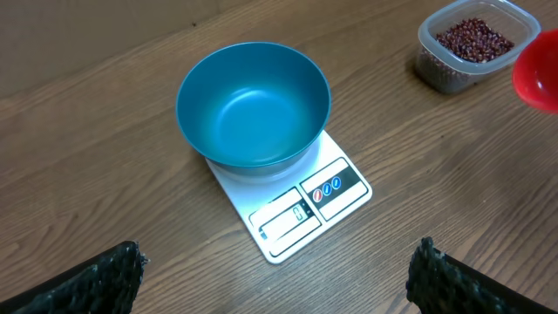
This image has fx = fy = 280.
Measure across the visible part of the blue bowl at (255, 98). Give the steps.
Physical size ≈ 16.6 cm
Opposite edges: (176, 104), (330, 104)
Apparent size = 330 - 176 = 154 px
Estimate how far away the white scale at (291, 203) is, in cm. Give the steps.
Physical size ≈ 15.2 cm
Opposite edges: (239, 214), (342, 150)
Apparent size = sqrt((342 - 239)^2 + (214 - 150)^2) = 121 px
Distance from the camera = focal length * physical size / apparent size = 280 * 15.2 / 121 = 35.2 cm
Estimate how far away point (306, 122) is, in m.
0.355
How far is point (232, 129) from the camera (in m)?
0.361
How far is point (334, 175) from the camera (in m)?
0.353
